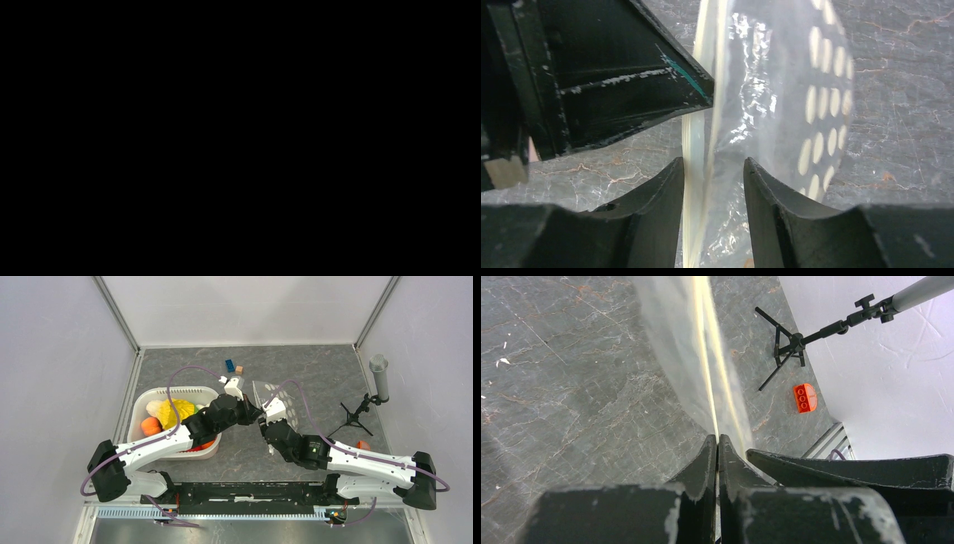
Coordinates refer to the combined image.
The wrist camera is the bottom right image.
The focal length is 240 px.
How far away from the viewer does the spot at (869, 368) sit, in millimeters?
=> approx. 570 mm
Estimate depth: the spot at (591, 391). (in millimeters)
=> approx. 298 mm
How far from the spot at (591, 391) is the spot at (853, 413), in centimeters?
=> approx. 61.7 cm
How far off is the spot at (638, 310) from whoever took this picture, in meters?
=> approx. 0.354 m
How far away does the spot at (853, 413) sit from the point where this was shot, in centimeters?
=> approx. 63.9 cm
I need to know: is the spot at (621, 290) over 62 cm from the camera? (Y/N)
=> N
